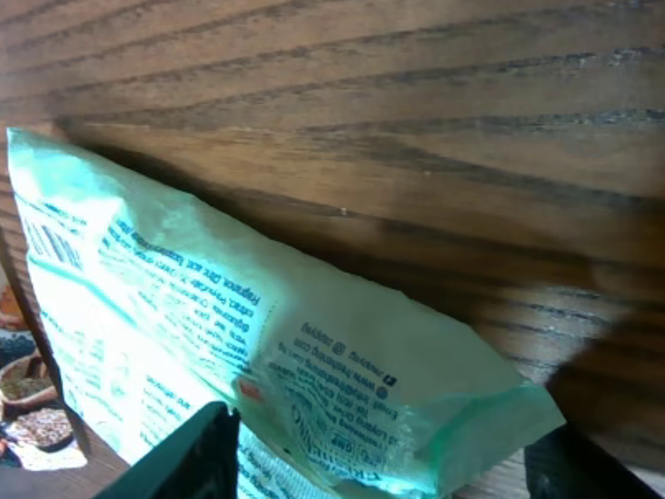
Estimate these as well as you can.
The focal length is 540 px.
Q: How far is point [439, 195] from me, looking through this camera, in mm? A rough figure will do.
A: 87 millimeters
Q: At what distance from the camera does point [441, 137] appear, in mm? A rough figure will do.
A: 83 millimeters
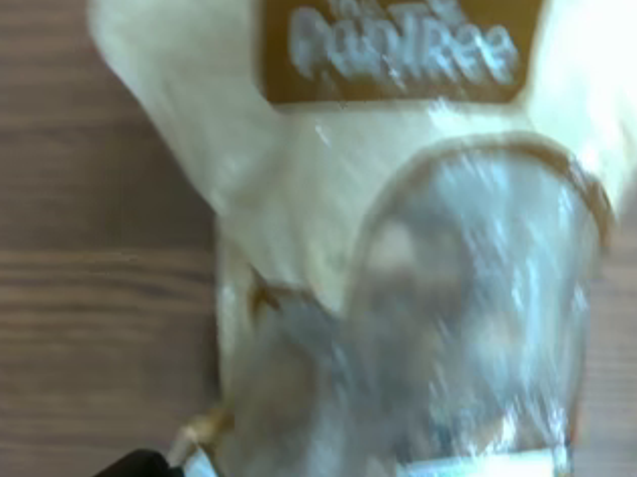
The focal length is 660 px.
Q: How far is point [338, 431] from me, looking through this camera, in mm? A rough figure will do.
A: 178 millimeters
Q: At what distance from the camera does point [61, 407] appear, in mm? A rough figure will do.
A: 245 millimeters
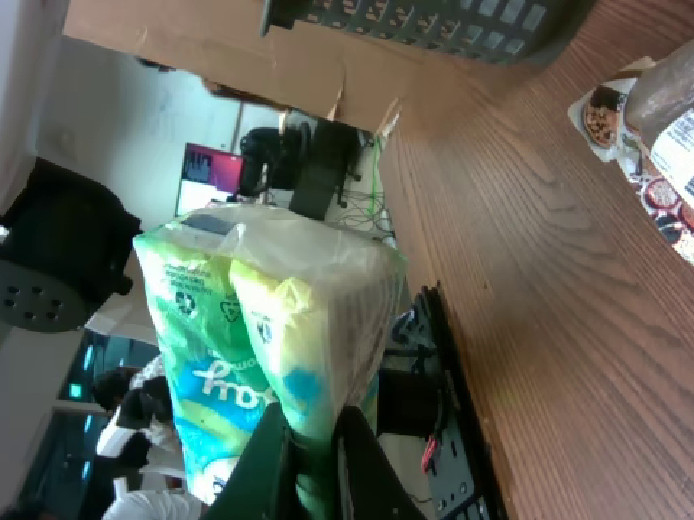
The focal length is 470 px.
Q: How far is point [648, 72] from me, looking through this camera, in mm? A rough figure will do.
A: 304 millimeters
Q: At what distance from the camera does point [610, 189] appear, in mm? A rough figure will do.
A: 367 millimeters
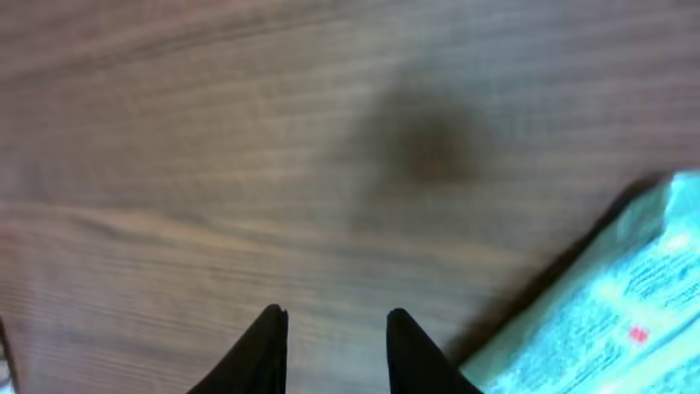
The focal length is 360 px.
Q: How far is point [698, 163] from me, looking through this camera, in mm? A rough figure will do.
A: 118 millimeters
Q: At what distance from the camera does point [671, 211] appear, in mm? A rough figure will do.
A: 106 millimeters
